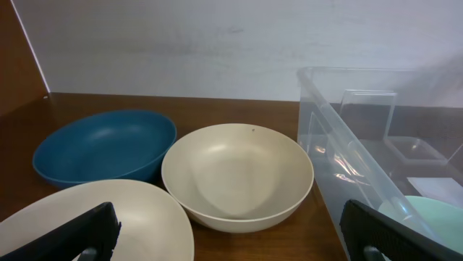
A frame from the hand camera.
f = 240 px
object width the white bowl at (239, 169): 0.188 m
